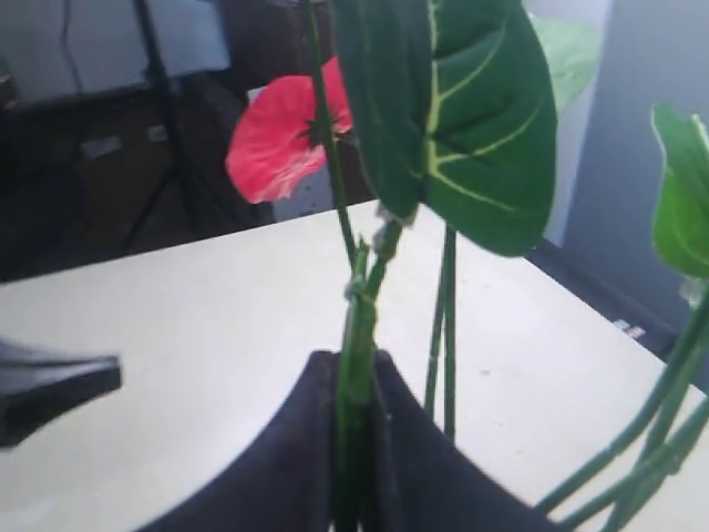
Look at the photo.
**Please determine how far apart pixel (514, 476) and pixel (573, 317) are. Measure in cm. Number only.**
25.5

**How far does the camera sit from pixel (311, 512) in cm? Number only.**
6.2

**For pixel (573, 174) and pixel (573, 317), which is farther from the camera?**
pixel (573, 174)

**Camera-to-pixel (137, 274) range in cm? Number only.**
75.4

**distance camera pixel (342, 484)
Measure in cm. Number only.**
9.5

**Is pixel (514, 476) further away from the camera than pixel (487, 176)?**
Yes

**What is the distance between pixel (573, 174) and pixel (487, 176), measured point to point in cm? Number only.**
109.5

